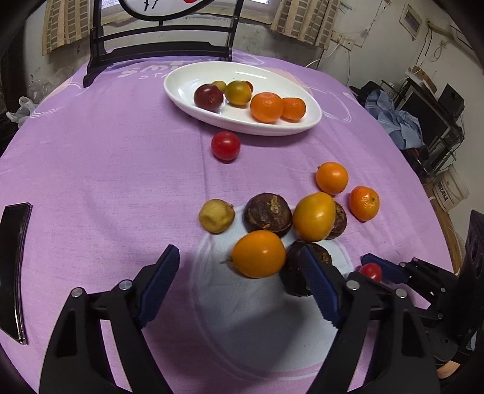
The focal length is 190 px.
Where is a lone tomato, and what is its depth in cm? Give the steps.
Location: (225, 145)
Edge pixels: (210, 145), (240, 148)
Size in the image = sqrt((240 - 210)^2 + (148 - 145)^2) = 30 px
Physical size ≈ 3.0 cm
Depth = focal length * physical size / size in the image = 190 * 3.0 / 30 = 19.0 cm
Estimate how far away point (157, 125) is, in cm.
20.5
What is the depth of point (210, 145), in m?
0.20
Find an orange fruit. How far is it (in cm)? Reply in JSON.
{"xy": [259, 254], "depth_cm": 11.7}
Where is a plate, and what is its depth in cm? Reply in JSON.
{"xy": [188, 75], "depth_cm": 26.9}
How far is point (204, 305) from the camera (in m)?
0.12
